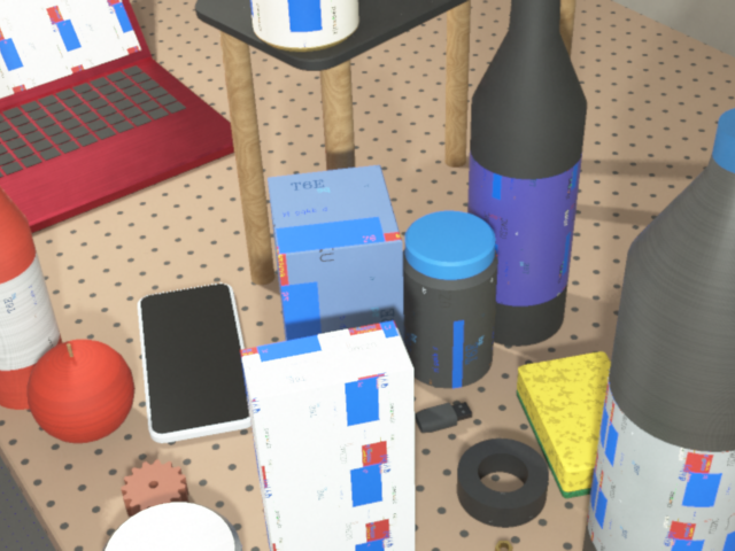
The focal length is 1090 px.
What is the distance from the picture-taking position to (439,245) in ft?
2.370

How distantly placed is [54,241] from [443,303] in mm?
385

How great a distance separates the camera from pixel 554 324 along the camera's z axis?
815 mm

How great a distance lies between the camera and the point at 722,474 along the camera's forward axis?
21.29 inches

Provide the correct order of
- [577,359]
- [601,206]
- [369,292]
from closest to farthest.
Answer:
[369,292], [577,359], [601,206]

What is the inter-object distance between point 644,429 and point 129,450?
36.7cm

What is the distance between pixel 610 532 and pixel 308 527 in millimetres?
168

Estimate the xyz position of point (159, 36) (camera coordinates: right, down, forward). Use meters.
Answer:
(-0.235, -0.269, 1.223)

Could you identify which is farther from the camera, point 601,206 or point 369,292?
point 601,206

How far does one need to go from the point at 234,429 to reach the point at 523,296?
0.738 ft

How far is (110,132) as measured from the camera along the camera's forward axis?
1043 millimetres

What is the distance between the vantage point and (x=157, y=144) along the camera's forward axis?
1.027 metres

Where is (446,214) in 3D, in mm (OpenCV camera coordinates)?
(54, -42, 749)

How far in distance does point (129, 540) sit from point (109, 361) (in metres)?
0.135

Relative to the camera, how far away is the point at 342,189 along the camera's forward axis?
2.085ft

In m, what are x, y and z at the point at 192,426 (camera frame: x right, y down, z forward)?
(-0.121, 0.104, 0.752)

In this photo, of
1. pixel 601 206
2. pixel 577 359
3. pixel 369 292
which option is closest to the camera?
pixel 369 292

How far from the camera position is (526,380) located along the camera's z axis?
748 mm

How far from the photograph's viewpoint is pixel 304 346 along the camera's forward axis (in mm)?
576

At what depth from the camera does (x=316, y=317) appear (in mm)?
622

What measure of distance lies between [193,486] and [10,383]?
156 mm

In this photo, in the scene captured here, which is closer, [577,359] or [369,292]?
[369,292]
